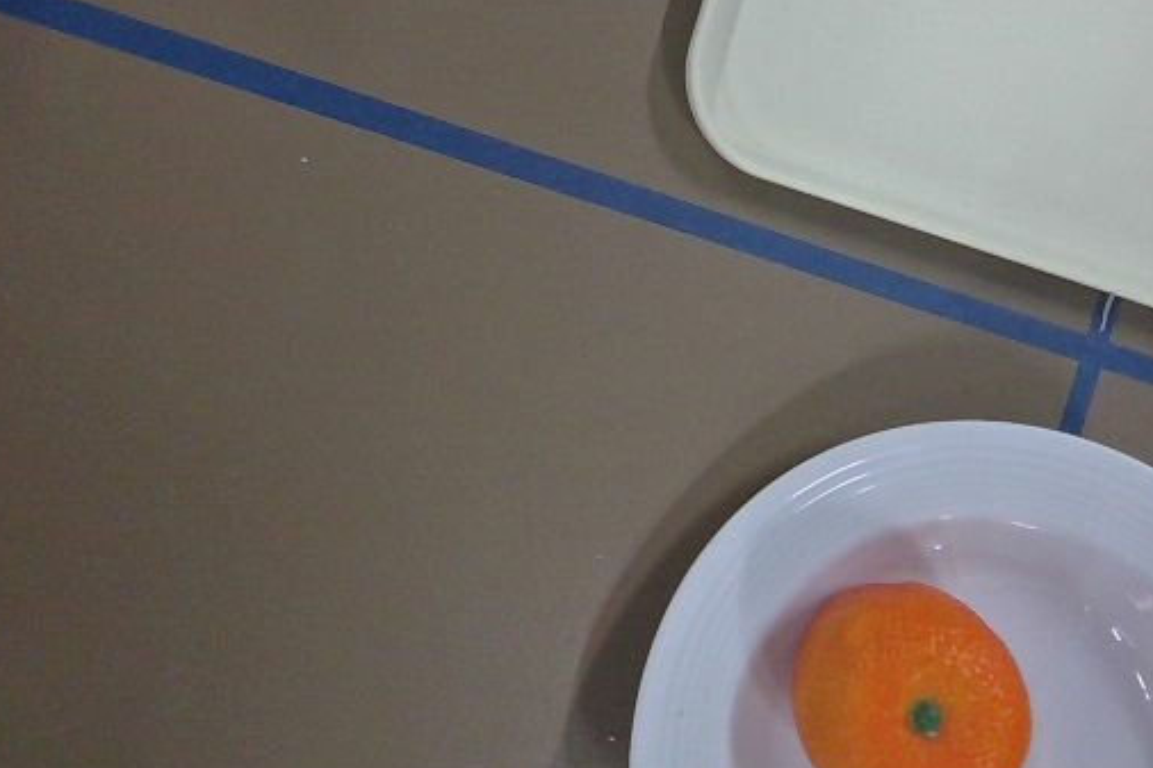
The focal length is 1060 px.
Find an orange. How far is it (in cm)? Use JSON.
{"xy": [908, 691], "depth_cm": 32.4}
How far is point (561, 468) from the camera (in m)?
0.343
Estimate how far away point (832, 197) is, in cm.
34.6
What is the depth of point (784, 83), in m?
0.350
